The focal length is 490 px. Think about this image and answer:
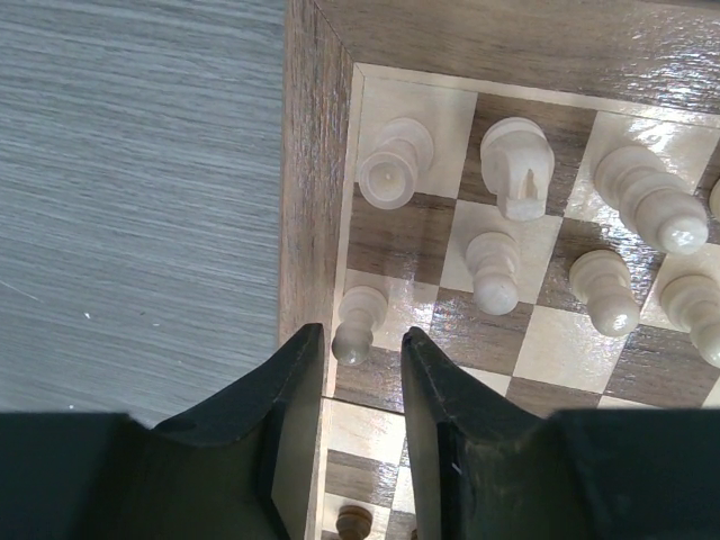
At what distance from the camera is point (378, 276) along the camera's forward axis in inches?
6.28

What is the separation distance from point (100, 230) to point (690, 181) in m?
0.213

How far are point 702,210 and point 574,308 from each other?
0.061 m

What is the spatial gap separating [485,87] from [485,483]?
105mm

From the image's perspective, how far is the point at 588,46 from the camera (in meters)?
0.117

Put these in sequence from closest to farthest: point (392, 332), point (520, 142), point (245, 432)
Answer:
point (245, 432) < point (520, 142) < point (392, 332)

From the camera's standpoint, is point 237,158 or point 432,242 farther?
point 237,158

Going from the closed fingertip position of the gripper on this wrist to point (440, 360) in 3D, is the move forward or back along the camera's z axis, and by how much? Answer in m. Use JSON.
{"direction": "back", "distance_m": 0.042}

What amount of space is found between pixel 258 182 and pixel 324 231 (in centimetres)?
4.1

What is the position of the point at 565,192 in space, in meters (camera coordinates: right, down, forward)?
(0.057, -0.021, 0.134)

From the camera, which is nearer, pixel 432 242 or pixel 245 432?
pixel 245 432

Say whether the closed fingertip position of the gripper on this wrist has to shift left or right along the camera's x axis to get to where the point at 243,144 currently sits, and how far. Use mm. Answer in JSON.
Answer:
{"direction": "left", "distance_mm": 41}

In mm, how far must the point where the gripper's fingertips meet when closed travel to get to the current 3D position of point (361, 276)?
21

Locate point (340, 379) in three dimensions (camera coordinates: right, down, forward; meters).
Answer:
(-0.007, 0.042, 0.184)

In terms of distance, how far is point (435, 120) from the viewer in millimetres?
133

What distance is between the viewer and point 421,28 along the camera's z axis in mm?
123

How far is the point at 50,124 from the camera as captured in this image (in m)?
0.188

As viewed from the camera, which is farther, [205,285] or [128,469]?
[205,285]

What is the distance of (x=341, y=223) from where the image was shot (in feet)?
0.503

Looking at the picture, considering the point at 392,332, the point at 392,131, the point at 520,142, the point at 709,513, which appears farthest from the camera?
the point at 392,332

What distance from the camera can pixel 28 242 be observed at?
22.0 centimetres

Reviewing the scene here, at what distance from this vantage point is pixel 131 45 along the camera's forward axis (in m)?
0.167

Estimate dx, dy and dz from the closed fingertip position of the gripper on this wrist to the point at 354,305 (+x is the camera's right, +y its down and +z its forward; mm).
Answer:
(-1, -8, 8)

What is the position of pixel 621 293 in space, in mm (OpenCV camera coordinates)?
(67, 6, 123)

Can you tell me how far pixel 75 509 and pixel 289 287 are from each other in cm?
13.9

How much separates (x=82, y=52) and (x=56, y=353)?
156 millimetres

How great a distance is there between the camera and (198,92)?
0.557ft
